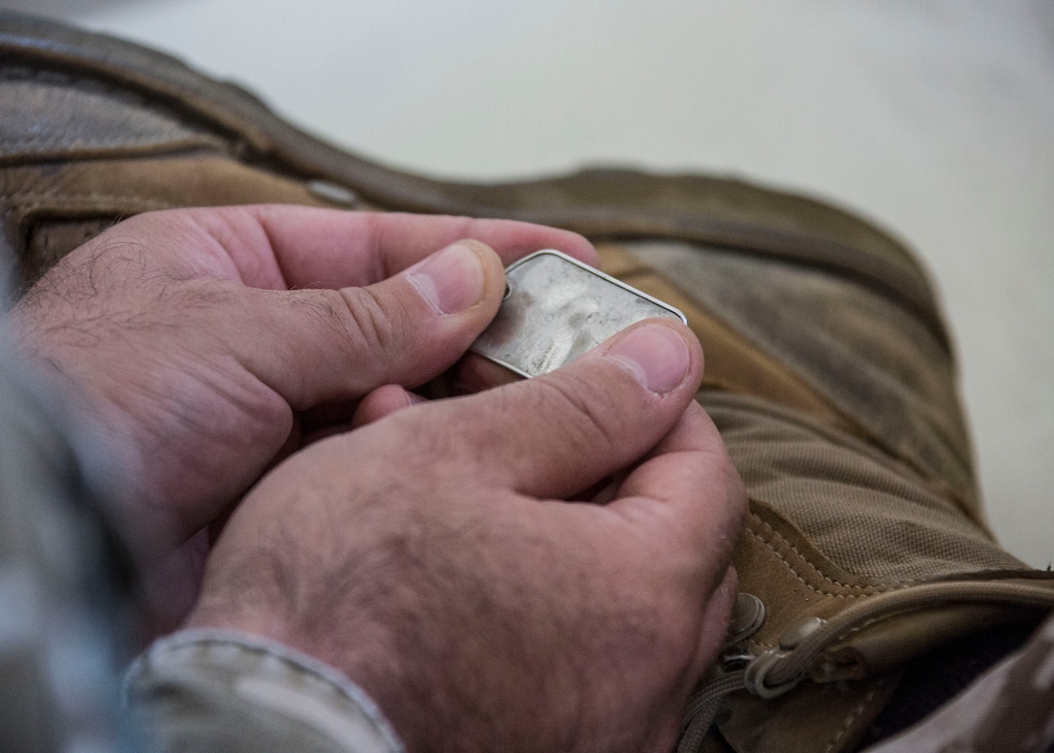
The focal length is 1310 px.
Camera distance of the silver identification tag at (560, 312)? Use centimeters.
I'd say 26.0 cm.
